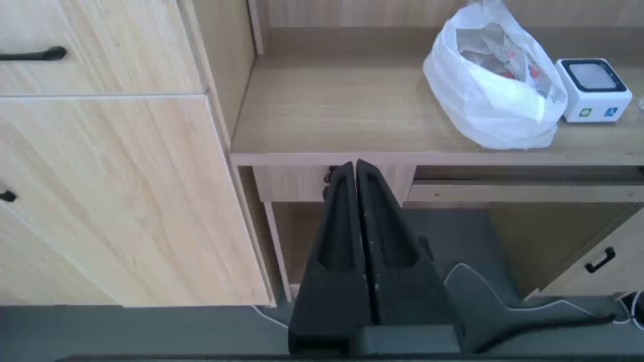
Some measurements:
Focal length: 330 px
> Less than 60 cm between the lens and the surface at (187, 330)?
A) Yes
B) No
B
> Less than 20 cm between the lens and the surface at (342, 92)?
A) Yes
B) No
B
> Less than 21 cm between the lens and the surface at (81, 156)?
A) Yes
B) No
B
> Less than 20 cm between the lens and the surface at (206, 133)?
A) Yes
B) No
B
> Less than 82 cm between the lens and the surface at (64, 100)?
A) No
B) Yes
B
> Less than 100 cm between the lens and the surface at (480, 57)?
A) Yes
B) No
A
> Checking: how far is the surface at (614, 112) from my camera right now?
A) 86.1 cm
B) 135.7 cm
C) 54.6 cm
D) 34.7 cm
C
